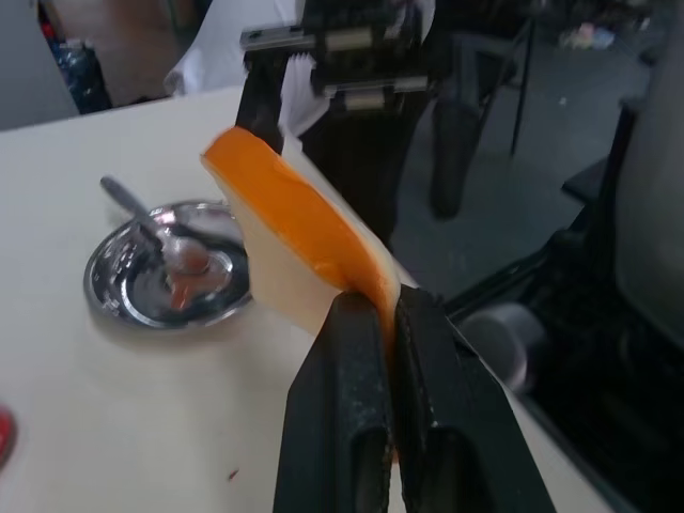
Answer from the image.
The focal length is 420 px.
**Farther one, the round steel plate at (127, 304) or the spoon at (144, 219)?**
That's the spoon.

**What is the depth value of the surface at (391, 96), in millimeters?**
Somewhere near 182 millimeters.

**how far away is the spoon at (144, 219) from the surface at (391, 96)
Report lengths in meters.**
roughly 0.24 meters

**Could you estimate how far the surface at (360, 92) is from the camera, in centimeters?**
18 centimeters from the camera.

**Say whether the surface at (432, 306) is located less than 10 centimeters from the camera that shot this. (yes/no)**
Yes.

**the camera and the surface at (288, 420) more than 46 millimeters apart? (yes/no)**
Yes.

